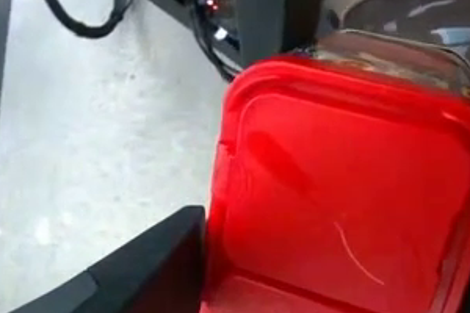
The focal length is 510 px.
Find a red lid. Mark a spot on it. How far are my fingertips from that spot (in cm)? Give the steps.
Where the fingertips would meet: pixel (321, 234), depth ≈ 11.0 cm
Red lid: pixel (359, 161), depth ≈ 8.2 cm
Ahead = object depth − fingertip depth = 8.2 − 11.0 = -2.8 cm
Right of the fingertips ≈ 0.3 cm
Down from the fingertips ≈ -1.6 cm
Total distance = √(ahead² + right² + down²) = √((-2.8)² + 0.3² + (-1.6)²) = 3.2 cm
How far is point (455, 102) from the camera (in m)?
0.078
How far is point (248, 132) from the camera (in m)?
0.085
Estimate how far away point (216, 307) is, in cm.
10.1
